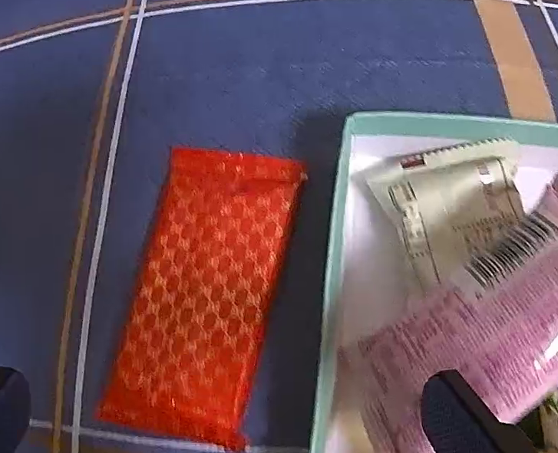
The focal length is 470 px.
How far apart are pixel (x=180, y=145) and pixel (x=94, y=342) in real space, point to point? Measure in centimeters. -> 9.6 cm
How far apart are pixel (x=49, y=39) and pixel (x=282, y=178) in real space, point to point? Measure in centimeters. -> 17.8 cm
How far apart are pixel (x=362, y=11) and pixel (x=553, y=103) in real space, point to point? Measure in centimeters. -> 10.9 cm
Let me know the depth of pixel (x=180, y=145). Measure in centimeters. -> 21.0 cm
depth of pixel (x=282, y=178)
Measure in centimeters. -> 19.4 cm
